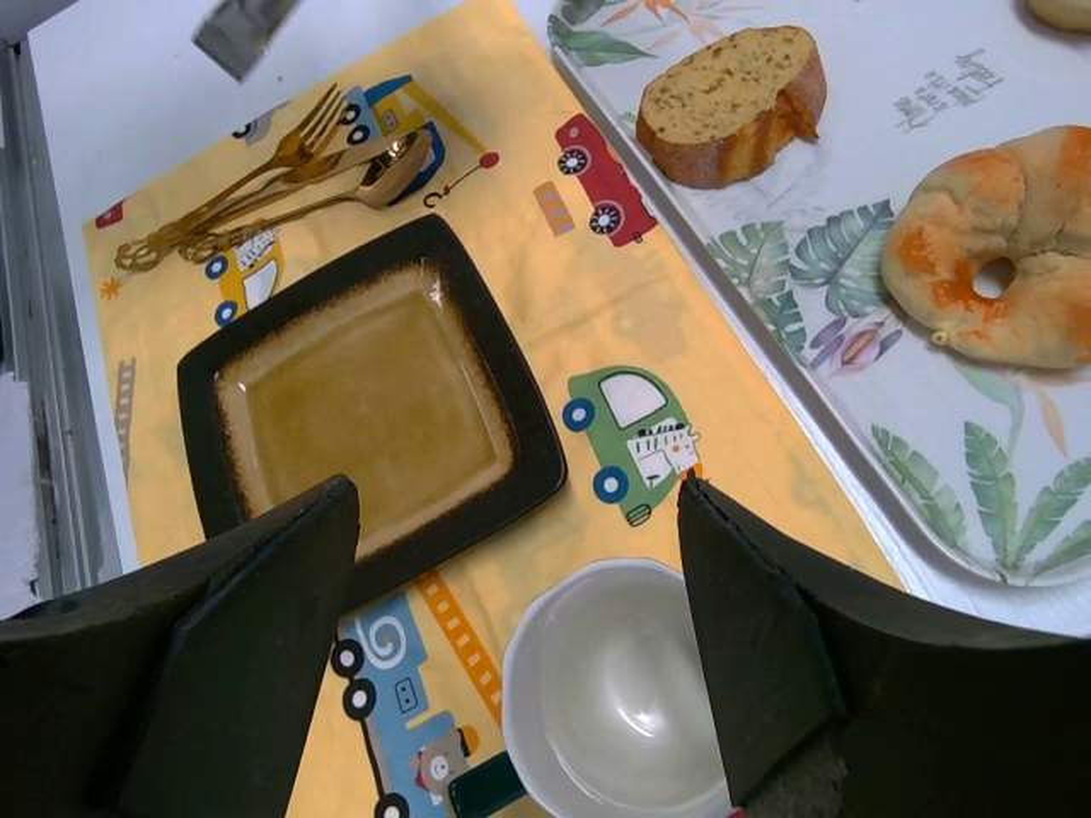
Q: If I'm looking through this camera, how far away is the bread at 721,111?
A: Estimated at 37 cm.
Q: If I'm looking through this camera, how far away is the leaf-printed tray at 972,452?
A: Estimated at 30 cm.
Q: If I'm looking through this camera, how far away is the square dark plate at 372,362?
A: Estimated at 39 cm.
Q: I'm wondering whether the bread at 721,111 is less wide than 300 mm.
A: yes
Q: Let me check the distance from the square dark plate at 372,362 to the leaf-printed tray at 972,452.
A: Approximately 32 cm.
